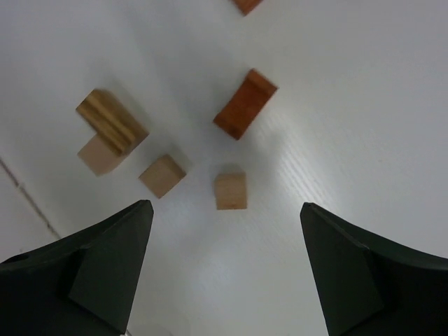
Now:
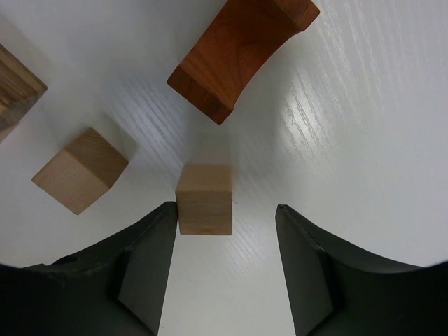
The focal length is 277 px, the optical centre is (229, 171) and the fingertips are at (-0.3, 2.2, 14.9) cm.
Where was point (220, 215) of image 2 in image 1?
[239, 194]
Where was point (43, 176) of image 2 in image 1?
[144, 175]
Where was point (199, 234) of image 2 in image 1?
[228, 208]
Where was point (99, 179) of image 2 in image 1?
[175, 174]
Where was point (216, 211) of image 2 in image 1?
[237, 192]
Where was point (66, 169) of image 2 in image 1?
[157, 170]
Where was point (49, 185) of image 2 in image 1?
[146, 180]
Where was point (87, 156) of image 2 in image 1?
[168, 164]
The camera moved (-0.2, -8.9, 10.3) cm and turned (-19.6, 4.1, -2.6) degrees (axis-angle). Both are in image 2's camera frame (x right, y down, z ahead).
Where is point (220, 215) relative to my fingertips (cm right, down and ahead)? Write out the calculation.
In image 1: (239, 194)
Lens distortion: small
Corrected for the turn = (239, 194) rotated by (19.6, -4.1, 2.6) degrees = (220, 98)
Parallax in y = 98 - 215 = -117 px
Pixels from centre = 98 - 171 = -73 px
Depth = (focal length · move down - pixels from centre · move ahead) / parallax = (277 · (-8.9) - (-73) · 10.3) / (-117) = (-2465.3 - (-751.9)) / (-117) = -1713.4 / (-117) = 14.6 cm
Right of the camera = (x - centre x) · depth / focal length = (220 - 229) · 14.6 / 277 = -0.5 cm
Down from the camera = (y - centre y) · depth / focal length = (215 - 171) · 14.6 / 277 = 2.3 cm
From the fingertips = (right, down, depth) - fingertips = (-0.5, 2.3, 14.6) - (-0.3, 2.2, 14.9) = (-0.2, 0.1, -0.3) cm
Is that point where the fingertips would close? yes
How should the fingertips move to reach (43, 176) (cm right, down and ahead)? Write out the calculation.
In image 1: (144, 175)
Lens distortion: small
Corrected for the turn = (144, 175) rotated by (19.6, -4.1, 2.6) degrees = (118, 71)
Parallax in y = 71 - 176 = -105 px
Pixels from centre = 71 - 171 = -100 px
Depth = (focal length · move down - pixels from centre · move ahead) / parallax = (277 · (-8.9) - (-100) · 10.3) / (-105) = (-2465.3 - (-1030)) / (-105) = -1435.3 / (-105) = 13.7 cm
Right of the camera ≈ -9.4 cm
Down from the camera ≈ 0.2 cm
From the fingertips = (right, down, depth) - fingertips = (-9.4, 0.2, 13.7) - (-0.3, 2.2, 14.9) = (-9.1, -2.0, -1.2) cm
Is that point where the fingertips would close? no
